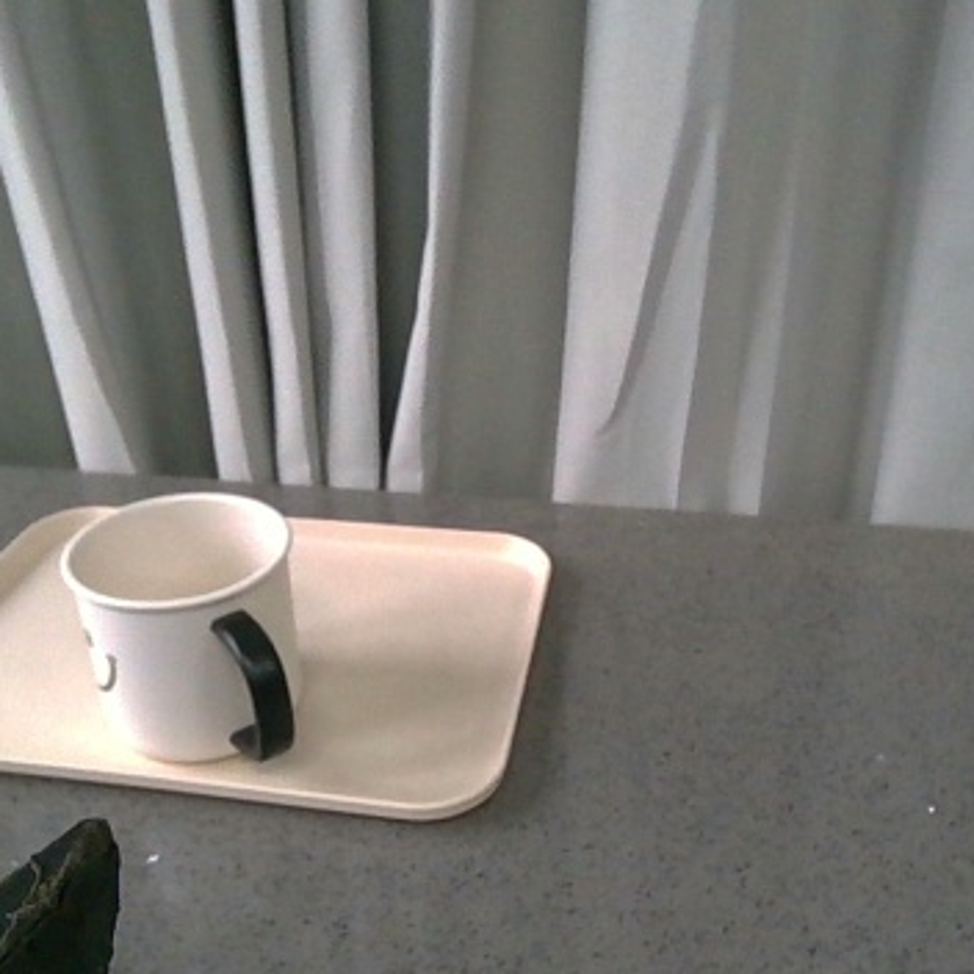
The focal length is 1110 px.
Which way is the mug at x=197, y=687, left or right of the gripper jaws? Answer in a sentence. The mug at x=197, y=687 lies to the gripper's left.
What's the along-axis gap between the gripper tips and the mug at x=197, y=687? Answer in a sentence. The approach-axis offset between the TCP and the mug at x=197, y=687 is 29.3 cm.
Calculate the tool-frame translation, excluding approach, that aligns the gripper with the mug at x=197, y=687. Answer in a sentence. The in-plane displacement from the gripper axis to the mug at x=197, y=687 amounts to 12.5 cm to the left and 18.0 cm down.
